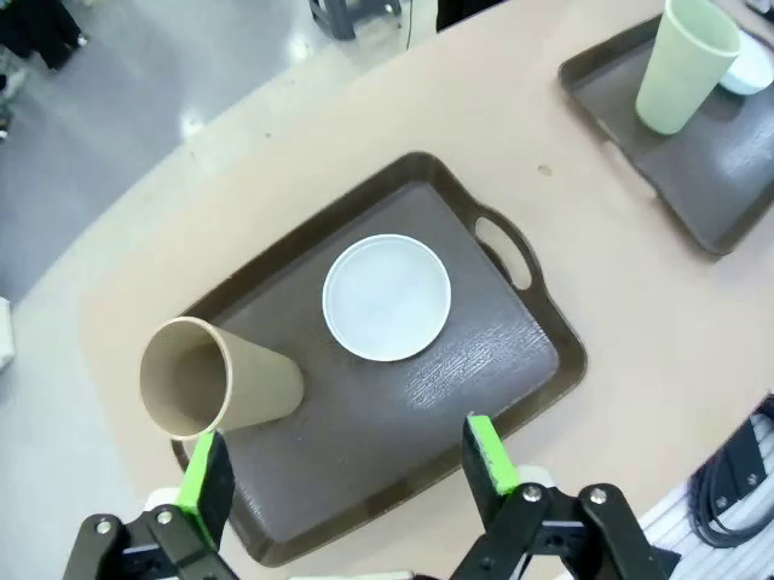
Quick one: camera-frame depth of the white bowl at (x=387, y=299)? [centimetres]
42.1 centimetres
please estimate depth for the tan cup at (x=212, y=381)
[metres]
0.379 metres
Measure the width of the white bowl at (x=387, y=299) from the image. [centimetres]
11.3 centimetres
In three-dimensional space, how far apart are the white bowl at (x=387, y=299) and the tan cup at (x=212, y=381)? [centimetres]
18.3 centimetres
